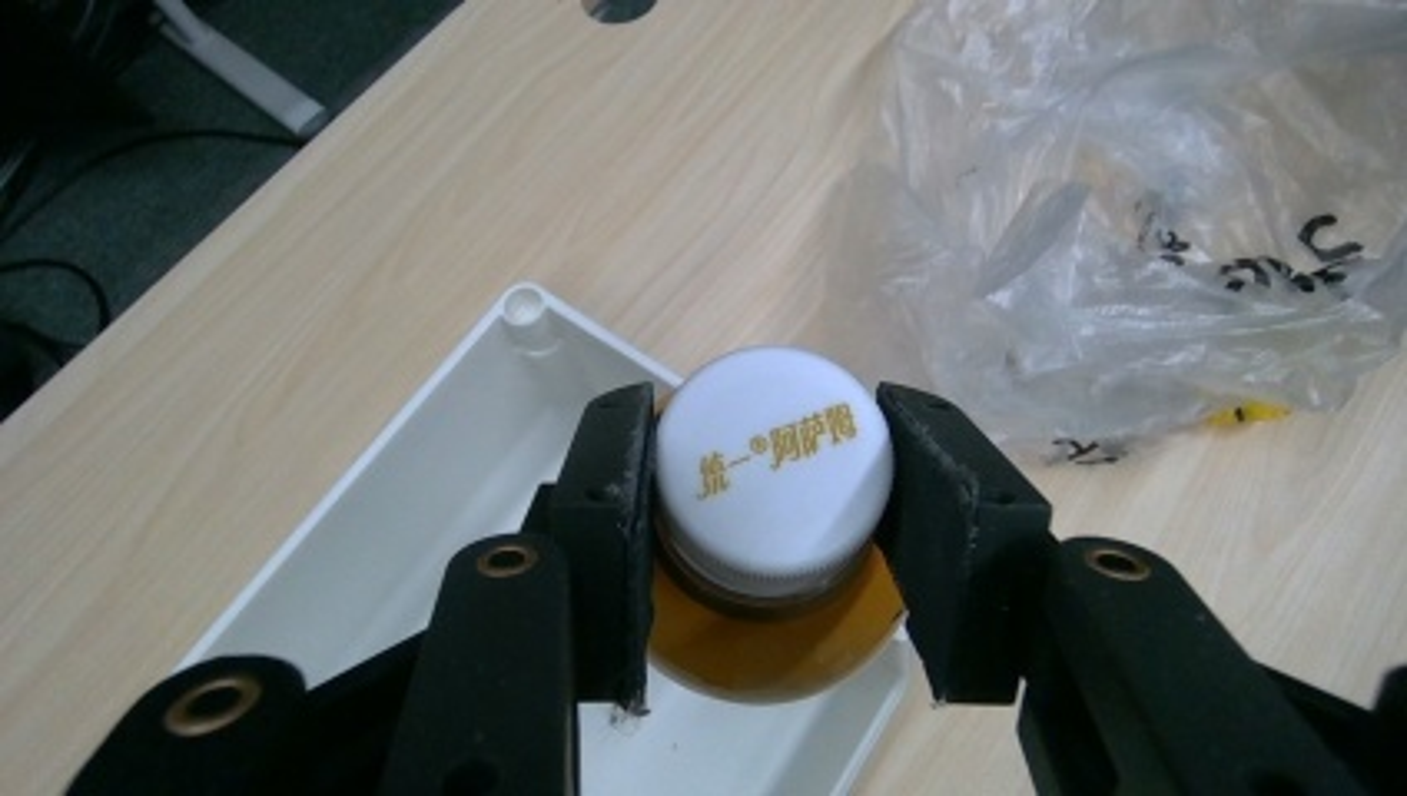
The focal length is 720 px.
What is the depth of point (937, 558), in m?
0.081
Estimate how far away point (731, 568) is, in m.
0.086
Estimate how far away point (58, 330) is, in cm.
125.0
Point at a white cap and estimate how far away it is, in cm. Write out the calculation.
Pixel: (774, 465)
Edges: (774, 349), (774, 598)
Apparent size = 598 - 349 = 249 px
True size ≈ 3.2 cm
Depth = focal length · true size / apparent size = 720 · 3.2 / 249 = 9.3 cm
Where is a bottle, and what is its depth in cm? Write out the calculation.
Pixel: (778, 605)
Edges: (776, 349), (776, 701)
Apparent size = 701 - 349 = 352 px
True size ≈ 4.8 cm
Depth = focal length · true size / apparent size = 720 · 4.8 / 352 = 9.8 cm
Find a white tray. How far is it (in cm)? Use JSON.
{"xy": [436, 489], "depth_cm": 31.0}
